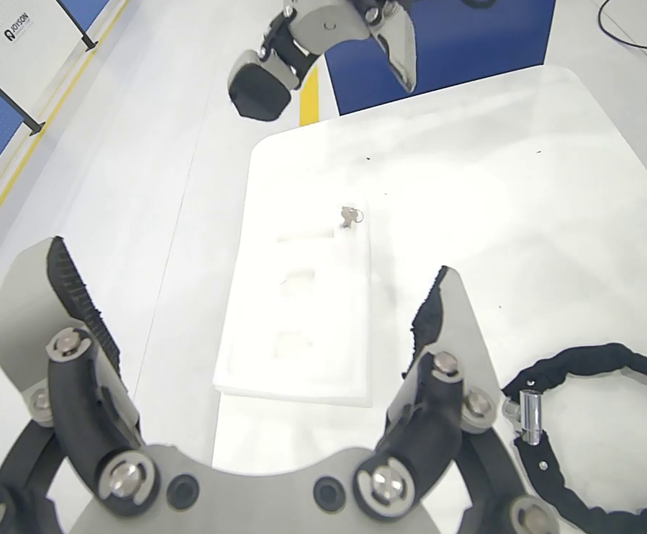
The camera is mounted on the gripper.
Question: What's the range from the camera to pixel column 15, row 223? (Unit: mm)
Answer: about 1947 mm

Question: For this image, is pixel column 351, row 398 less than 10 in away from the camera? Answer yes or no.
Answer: no

